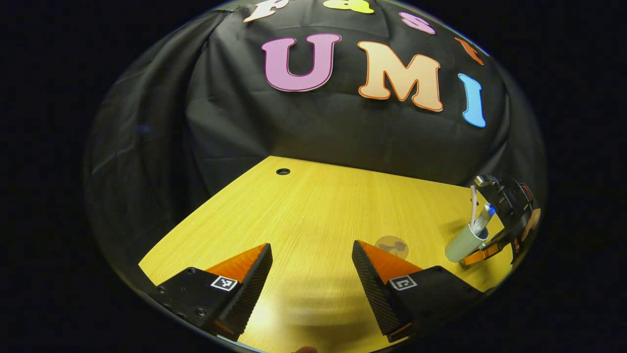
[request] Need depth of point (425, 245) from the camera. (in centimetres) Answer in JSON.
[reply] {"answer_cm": 29.1}
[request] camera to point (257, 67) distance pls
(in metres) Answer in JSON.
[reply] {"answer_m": 0.445}
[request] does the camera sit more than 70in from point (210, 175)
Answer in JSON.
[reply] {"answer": false}
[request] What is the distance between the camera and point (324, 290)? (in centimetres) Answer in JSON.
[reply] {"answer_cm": 21.4}
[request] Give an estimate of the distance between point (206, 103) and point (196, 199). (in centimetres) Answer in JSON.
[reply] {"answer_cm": 58.5}
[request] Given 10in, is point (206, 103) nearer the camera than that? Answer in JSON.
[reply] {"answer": false}
